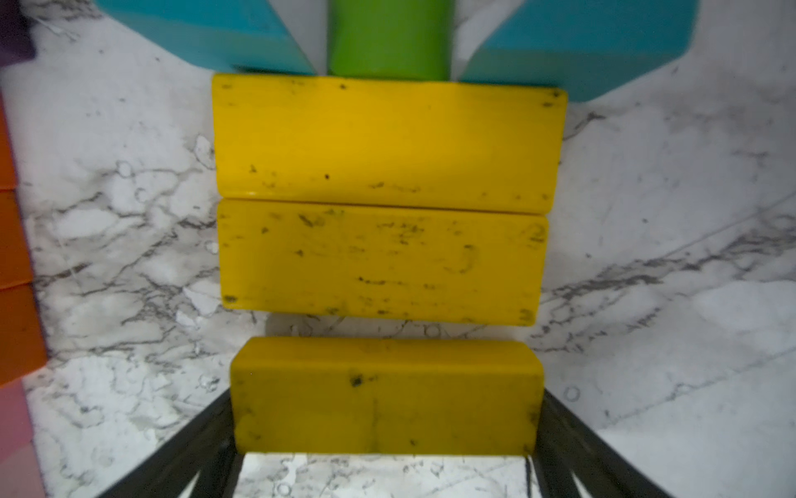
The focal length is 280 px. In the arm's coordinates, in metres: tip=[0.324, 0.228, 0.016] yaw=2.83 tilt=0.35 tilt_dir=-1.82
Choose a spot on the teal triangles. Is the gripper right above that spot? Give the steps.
Teal triangles: at (206, 30)
Where the gripper would land: (390, 402)
Error right in the image ~ -0.038 m
Error up in the image ~ 0.094 m
Image right, in the arm's axes = (cos(yaw), sin(yaw)) = (cos(2.83), sin(2.83)) = (-0.952, 0.307)
Image up, in the arm's axes = (-sin(yaw), cos(yaw)) = (-0.307, -0.952)
Move = error right * image right + error up * image up = -0.038 * (-0.952, 0.307) + 0.094 * (-0.307, -0.952) = (0.007, -0.101) m
Goal = tip + move = (0.324, 0.228) + (0.007, -0.101) = (0.331, 0.127) m
Distance to move = sqrt(0.007**2 + (-0.101)**2) = 0.101 m
Lined up (within 0.02 m)? 0.101 >= 0.02, so no
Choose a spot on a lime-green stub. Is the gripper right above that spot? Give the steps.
Lime-green stub: at (388, 38)
Where the gripper would land: (390, 402)
Error right in the image ~ -0.001 m
Error up in the image ~ 0.098 m
Image right, in the arm's axes = (cos(yaw), sin(yaw)) = (cos(2.83), sin(2.83)) = (-0.952, 0.307)
Image up, in the arm's axes = (-sin(yaw), cos(yaw)) = (-0.307, -0.952)
Move = error right * image right + error up * image up = -0.001 * (-0.952, 0.307) + 0.098 * (-0.307, -0.952) = (-0.029, -0.094) m
Goal = tip + move = (0.324, 0.228) + (-0.029, -0.094) = (0.295, 0.134) m
Distance to move = sqrt((-0.029)**2 + (-0.094)**2) = 0.098 m
Lined up (within 0.02 m)? 0.098 >= 0.02, so no
